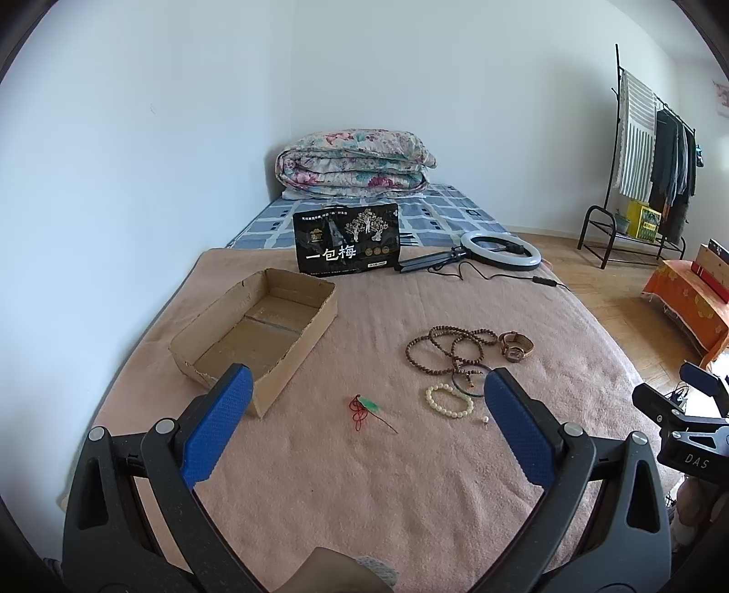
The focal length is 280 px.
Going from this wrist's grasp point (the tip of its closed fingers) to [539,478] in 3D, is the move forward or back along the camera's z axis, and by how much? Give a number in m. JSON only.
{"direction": "back", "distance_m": 0.073}

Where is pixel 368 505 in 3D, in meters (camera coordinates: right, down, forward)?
(0.003, 0.229, 0.230)

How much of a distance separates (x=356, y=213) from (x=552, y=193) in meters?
1.919

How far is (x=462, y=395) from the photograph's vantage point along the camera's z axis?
0.353m

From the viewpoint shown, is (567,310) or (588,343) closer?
(588,343)

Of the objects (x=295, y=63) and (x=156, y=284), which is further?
(x=295, y=63)

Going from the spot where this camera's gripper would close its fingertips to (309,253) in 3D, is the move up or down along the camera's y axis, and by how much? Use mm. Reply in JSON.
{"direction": "up", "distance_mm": 108}

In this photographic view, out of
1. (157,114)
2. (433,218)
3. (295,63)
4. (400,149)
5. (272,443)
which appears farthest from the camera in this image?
(295,63)

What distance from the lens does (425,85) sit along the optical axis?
1.380 meters

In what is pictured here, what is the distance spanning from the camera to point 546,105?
1374 mm

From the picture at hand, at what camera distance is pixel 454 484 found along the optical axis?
0.245m

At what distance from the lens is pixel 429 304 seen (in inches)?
21.35

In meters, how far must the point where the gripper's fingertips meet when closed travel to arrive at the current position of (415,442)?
0.232

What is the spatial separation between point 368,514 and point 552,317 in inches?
19.93

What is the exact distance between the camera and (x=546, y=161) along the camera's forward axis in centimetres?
158.9

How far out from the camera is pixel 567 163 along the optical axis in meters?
1.573

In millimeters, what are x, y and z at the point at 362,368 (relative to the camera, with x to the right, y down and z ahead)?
(-4, 119, 402)

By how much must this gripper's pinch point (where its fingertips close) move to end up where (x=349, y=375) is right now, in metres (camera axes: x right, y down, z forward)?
(-0.022, 0.091, 0.261)

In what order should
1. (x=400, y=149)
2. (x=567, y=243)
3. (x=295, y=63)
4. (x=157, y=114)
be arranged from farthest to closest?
(x=567, y=243)
(x=295, y=63)
(x=400, y=149)
(x=157, y=114)

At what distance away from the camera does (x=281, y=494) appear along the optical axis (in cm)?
23.6

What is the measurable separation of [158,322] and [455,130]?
5.962 feet

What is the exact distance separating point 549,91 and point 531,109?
0.254 meters

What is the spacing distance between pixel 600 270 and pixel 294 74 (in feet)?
7.725

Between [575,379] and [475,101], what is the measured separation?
5.772ft

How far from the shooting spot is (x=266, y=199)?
3.972ft

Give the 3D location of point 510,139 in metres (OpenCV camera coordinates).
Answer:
(0.990, -1.007, 1.539)
